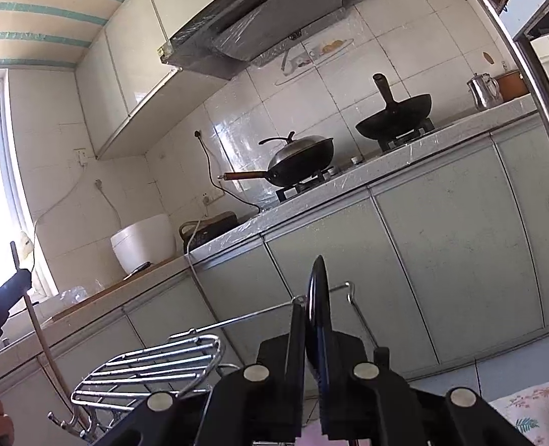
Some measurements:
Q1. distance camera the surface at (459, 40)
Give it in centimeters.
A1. 104.1

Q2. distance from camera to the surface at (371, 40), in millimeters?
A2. 1225

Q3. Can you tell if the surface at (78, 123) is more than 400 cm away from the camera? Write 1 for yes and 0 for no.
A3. 0

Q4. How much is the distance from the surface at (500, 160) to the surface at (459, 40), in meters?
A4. 0.786

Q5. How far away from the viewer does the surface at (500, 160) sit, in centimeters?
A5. 67.0

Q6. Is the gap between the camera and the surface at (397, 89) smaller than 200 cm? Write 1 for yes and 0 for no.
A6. 1

